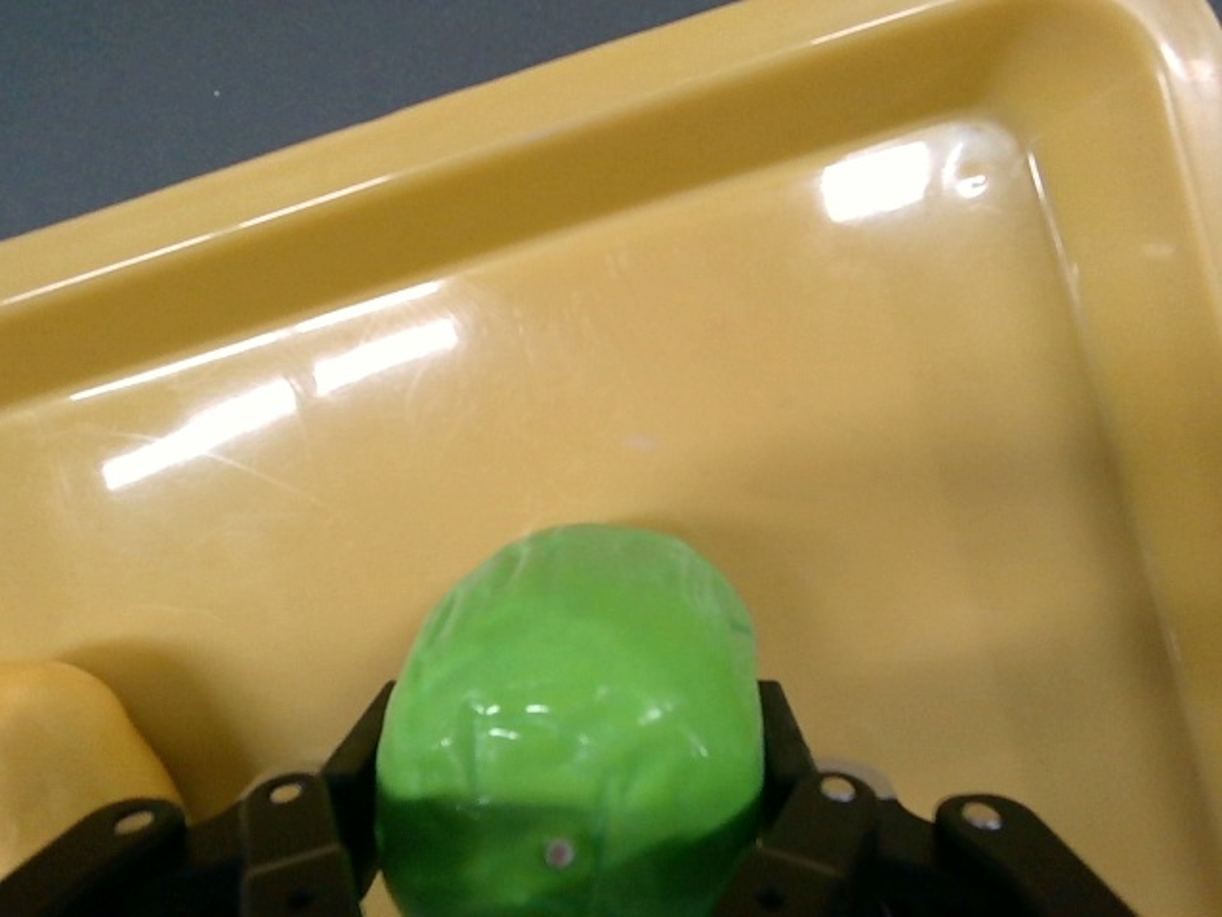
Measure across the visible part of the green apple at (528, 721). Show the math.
Physical span ≈ 6.3 cm
Edges: (384, 721), (762, 721)
Span in the image = 762 - 384 = 378 px
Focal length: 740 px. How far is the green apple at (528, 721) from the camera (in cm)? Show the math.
Depth = focal length × physical span / span in the image = 740 × 6.3 / 378 = 12.3 cm
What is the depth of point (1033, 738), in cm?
17.3
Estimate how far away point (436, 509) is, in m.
0.175
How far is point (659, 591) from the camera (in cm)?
13.7
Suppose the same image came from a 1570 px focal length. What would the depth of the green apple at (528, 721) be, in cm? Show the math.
Depth = focal length × physical span / span in the image = 1570 × 6.3 / 378 = 26.2 cm
